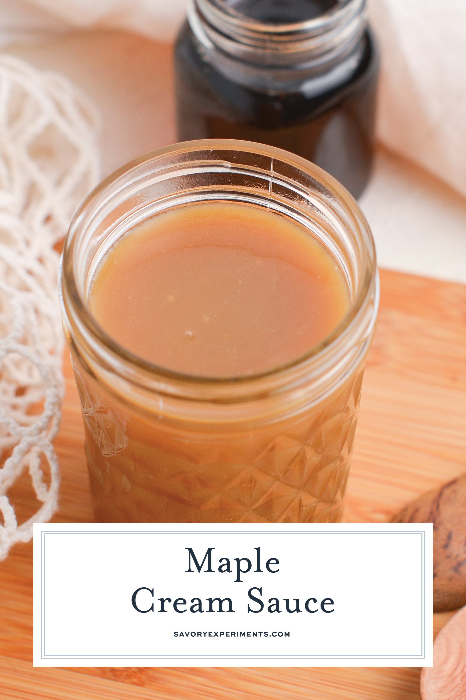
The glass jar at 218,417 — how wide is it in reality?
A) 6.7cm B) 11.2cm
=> A) 6.7cm
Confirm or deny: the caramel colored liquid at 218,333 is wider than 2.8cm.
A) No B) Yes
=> B) Yes
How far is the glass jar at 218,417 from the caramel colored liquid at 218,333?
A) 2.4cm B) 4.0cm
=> A) 2.4cm
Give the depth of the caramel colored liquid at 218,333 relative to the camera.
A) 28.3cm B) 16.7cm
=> A) 28.3cm
